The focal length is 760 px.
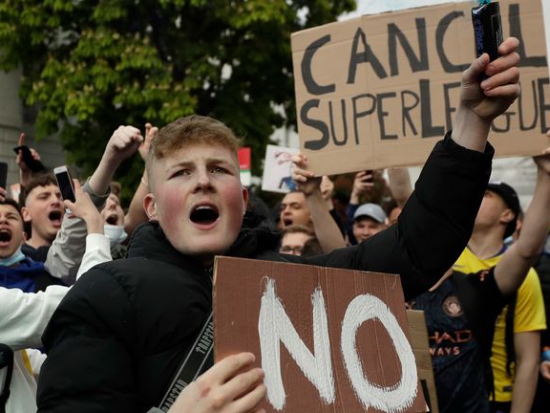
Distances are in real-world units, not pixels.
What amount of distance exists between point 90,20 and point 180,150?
16.1 m

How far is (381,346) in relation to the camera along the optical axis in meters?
1.89

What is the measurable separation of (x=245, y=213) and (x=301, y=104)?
70.9 inches

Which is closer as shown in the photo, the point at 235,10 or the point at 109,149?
the point at 109,149

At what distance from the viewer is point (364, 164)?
3.75 metres

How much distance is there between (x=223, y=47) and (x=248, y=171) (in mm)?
9045

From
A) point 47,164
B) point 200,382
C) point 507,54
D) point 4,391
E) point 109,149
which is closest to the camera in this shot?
point 200,382

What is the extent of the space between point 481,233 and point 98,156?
13.9m

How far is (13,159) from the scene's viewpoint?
20681 millimetres

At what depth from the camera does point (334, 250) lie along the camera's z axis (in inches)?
86.0

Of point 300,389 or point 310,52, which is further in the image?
point 310,52

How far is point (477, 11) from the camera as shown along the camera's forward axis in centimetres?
166

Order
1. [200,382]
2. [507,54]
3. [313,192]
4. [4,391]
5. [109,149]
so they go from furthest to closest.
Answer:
[313,192] > [109,149] > [4,391] > [507,54] > [200,382]

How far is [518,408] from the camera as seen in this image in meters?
3.71

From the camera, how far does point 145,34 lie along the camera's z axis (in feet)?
58.2

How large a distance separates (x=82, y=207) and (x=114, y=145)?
28 centimetres

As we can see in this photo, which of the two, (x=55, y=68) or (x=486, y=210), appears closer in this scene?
(x=486, y=210)

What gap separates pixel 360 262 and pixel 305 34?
2.18 metres

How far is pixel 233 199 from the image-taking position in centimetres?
193

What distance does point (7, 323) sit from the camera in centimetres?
261

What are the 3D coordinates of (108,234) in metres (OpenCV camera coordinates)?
(-1.01, 0.17, 4.64)

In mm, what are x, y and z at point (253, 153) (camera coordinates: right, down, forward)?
(-467, -1155, 16620)

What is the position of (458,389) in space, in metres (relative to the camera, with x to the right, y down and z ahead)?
(0.81, 0.80, 3.31)
